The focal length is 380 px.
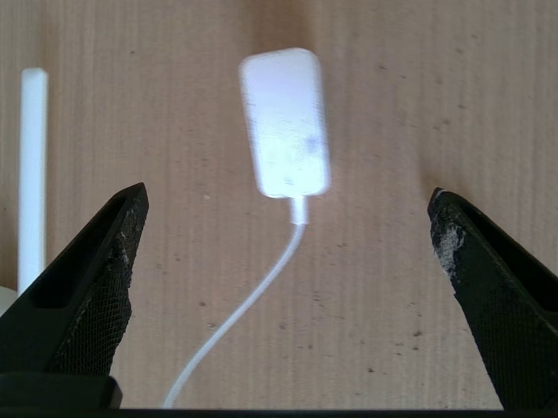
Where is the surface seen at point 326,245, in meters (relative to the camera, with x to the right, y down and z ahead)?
(0.027, 0.021, 0.221)

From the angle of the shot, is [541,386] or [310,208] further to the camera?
[310,208]

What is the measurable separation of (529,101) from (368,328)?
145mm

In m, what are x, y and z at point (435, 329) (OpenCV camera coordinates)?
(0.083, 0.065, 0.206)

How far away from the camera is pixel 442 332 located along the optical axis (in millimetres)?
205

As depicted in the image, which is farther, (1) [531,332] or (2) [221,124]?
(2) [221,124]

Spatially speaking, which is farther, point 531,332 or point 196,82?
point 196,82

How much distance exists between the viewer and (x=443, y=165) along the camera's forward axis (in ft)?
0.681

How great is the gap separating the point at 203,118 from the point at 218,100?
0.048ft

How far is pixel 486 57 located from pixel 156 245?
0.221 m

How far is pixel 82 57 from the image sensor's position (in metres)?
0.250

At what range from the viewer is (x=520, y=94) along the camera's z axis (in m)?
0.200

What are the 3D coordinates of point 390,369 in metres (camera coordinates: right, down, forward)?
(0.061, 0.089, 0.211)

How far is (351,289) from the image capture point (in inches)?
8.53

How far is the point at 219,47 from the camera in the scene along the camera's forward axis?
0.232m

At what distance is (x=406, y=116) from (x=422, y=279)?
0.295 feet

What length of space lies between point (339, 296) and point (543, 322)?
0.140 metres

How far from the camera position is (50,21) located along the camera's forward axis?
25.4 cm

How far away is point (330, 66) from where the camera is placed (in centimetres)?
21.9

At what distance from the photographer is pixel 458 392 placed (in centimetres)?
20.2

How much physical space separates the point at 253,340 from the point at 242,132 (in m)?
0.128
